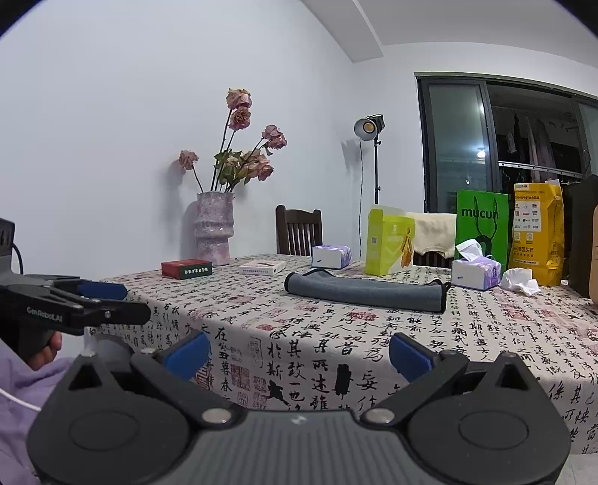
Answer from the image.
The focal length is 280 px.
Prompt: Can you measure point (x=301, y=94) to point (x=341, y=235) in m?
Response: Roughly 1.08 m.

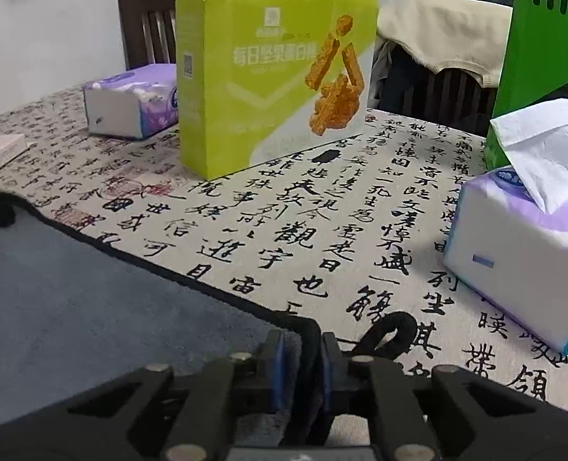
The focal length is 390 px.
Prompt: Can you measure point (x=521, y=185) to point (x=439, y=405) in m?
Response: Roughly 0.17 m.

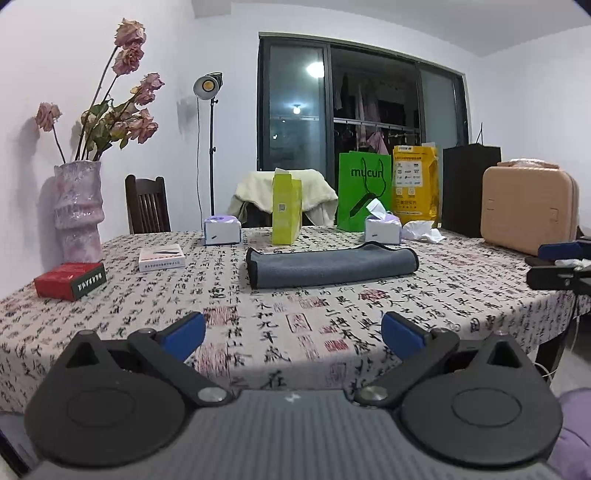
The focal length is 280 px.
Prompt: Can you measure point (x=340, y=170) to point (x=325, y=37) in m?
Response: Roughly 2.07 m.

